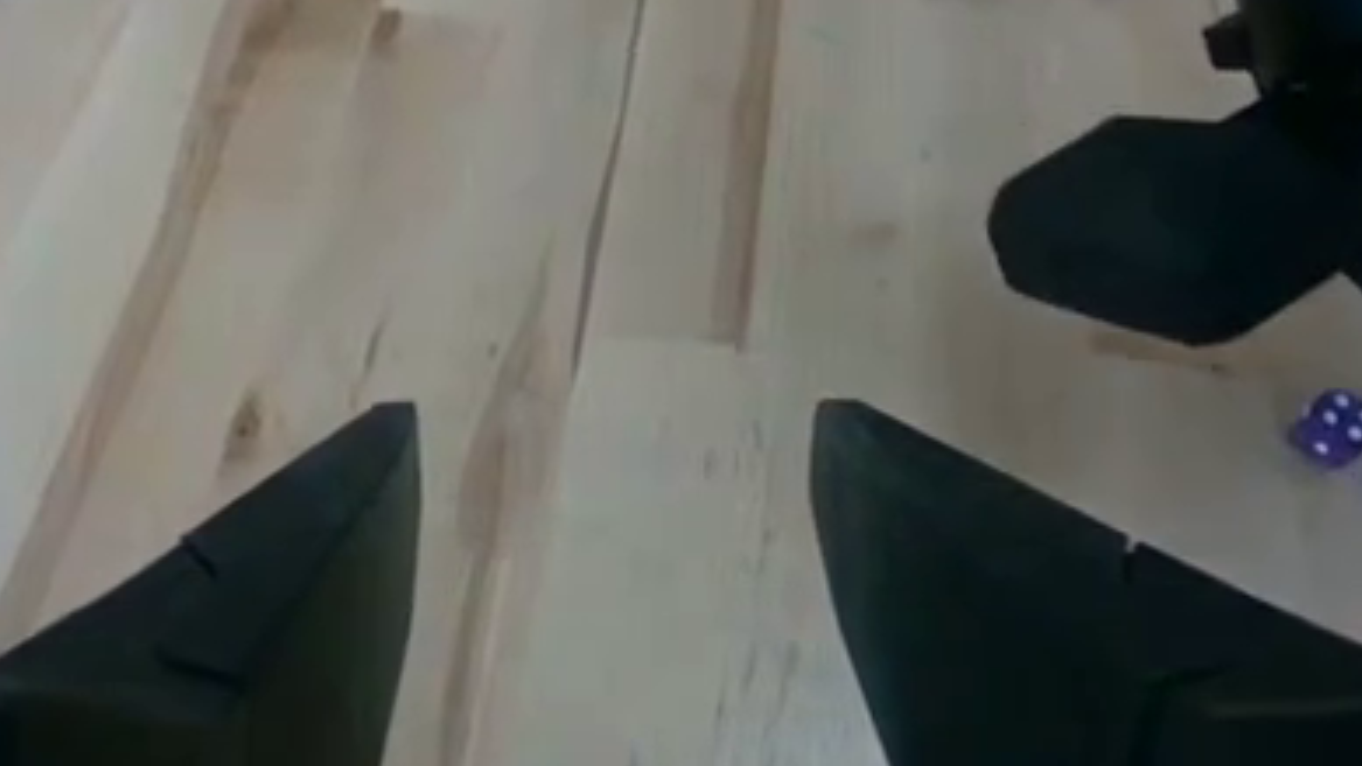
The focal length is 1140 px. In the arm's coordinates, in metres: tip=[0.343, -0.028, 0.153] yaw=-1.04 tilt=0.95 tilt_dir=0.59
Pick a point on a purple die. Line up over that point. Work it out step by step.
Purple die: at (1339, 428)
Spot straight below the gripper: (629, 759)
Gap right in the image ~ 0.169 m
Gap up in the image ~ 0.067 m
Image right, in the arm's axes = (cos(yaw), sin(yaw)) = (cos(-1.04), sin(-1.04)) = (0.506, -0.862)
Image up, in the arm's axes = (-sin(yaw), cos(yaw)) = (0.862, 0.506)
Move = gap right * image right + gap up * image up = 0.169 * (0.506, -0.862) + 0.067 * (0.862, 0.506) = (0.143, -0.112) m
Goal = tip + move = (0.343, -0.028) + (0.143, -0.112) = (0.486, -0.140) m
Distance to move = sqrt(0.143**2 + (-0.112)**2) = 0.182 m
Lined up already (within 0.02 m)? 0.182 >= 0.02, so no
